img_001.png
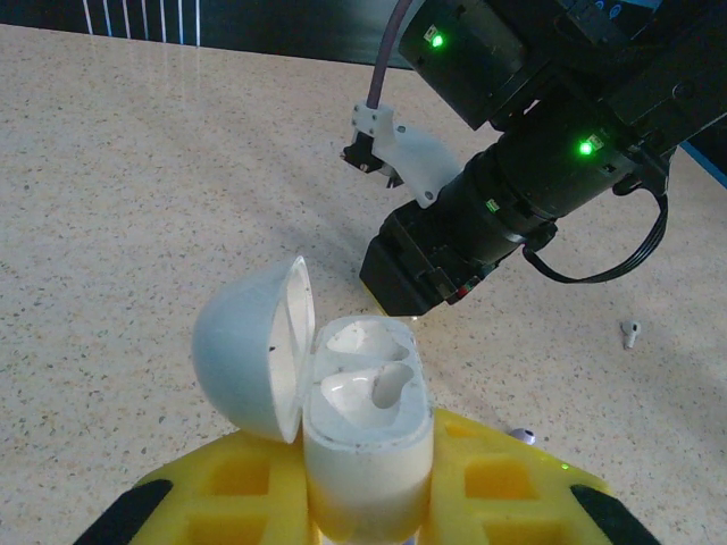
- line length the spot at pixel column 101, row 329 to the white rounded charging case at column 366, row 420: 0.273m
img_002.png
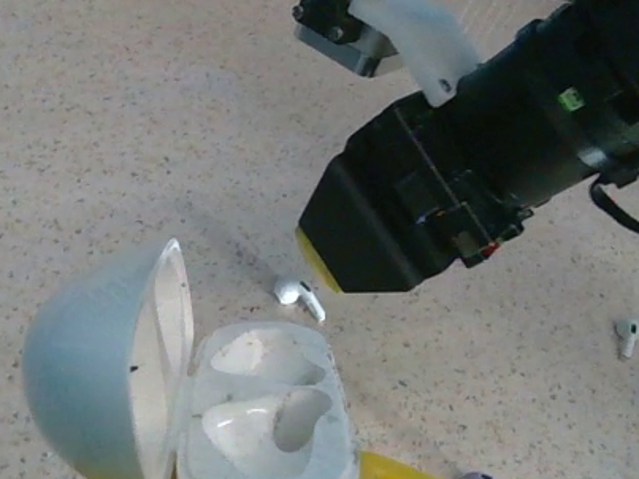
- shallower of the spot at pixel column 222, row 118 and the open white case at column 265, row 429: The open white case at column 265, row 429
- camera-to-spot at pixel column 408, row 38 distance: 0.237m
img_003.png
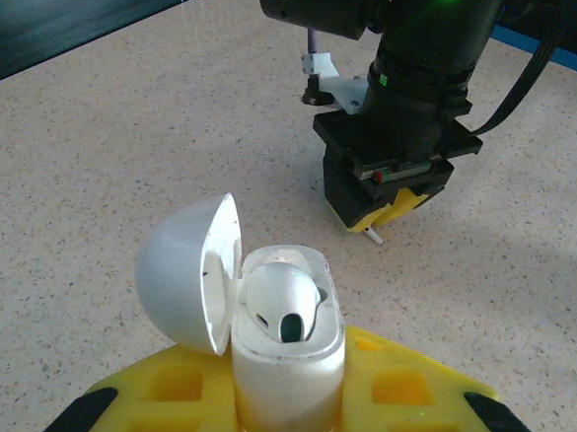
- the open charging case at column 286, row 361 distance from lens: 0.064m
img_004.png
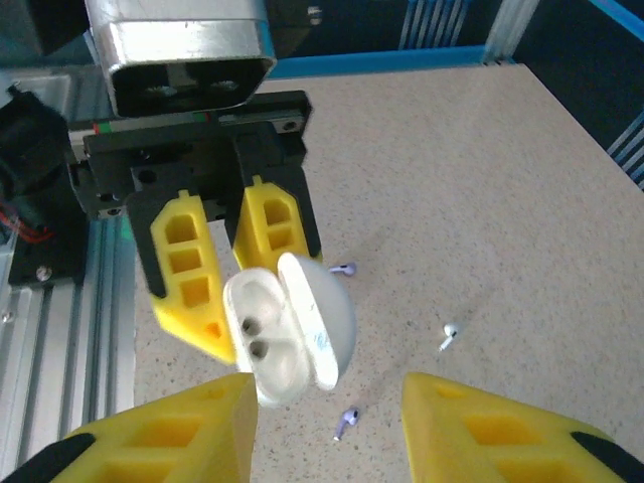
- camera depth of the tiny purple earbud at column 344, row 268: 0.443m
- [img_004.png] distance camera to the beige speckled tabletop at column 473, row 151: 0.596m
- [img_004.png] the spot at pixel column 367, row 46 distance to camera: 0.744m
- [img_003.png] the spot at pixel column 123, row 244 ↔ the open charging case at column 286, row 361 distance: 0.291m
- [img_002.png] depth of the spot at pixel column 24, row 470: 0.246m
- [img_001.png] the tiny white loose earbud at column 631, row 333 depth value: 0.395m
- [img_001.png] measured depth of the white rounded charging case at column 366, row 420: 0.066m
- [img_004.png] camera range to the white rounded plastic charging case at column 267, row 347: 0.137m
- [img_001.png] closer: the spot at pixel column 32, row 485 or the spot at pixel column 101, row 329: The spot at pixel column 32, row 485
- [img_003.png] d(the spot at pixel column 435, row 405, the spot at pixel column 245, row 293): 0.039m
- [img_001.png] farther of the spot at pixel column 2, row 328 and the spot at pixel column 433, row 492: The spot at pixel column 2, row 328
